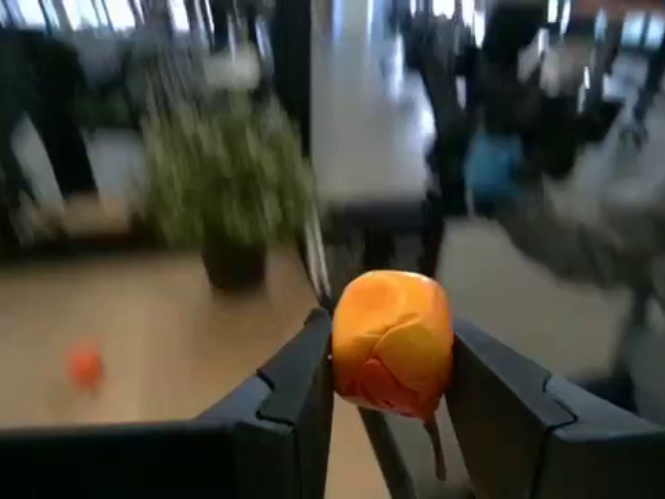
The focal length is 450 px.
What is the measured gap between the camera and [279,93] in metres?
0.497

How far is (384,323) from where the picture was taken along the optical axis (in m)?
0.089

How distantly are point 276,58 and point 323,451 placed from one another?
0.477 m

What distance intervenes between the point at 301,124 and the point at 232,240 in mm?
170

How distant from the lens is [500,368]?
76 millimetres

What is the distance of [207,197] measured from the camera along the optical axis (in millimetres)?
407

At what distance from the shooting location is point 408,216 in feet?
2.209

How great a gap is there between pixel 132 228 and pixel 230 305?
212mm

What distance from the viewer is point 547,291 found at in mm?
1959

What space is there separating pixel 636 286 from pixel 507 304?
1298mm

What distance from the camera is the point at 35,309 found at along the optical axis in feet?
1.637

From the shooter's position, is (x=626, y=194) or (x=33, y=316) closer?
(x=33, y=316)

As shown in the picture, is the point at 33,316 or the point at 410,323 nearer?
the point at 410,323

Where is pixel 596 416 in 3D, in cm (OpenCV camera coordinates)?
(3.6, 2.3, 5.9)

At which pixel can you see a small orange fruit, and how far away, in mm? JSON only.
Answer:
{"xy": [392, 344], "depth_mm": 86}

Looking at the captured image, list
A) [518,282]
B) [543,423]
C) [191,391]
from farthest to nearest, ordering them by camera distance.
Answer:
1. [518,282]
2. [191,391]
3. [543,423]

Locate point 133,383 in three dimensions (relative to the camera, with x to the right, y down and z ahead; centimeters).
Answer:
(-18.3, 12.3, 41.7)

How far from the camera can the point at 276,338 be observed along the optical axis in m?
0.471
